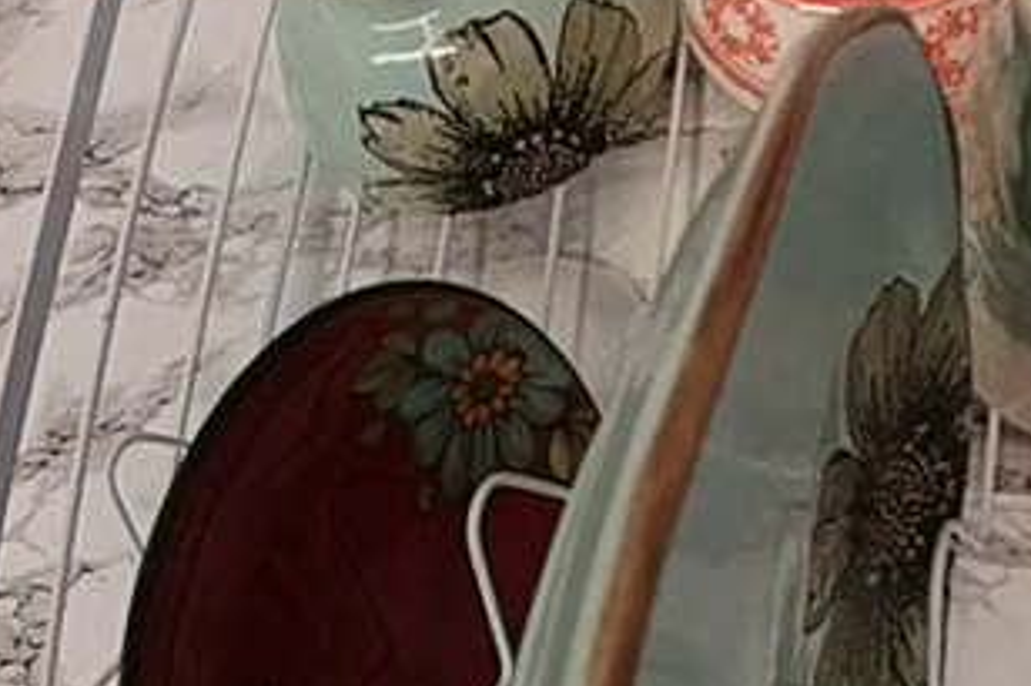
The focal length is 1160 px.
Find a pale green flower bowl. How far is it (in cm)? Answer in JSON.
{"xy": [477, 1], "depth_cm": 27.0}
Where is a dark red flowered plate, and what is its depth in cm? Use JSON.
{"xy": [306, 644], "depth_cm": 20.0}
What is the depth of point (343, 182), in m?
0.326
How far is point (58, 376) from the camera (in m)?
0.383
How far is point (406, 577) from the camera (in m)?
0.216
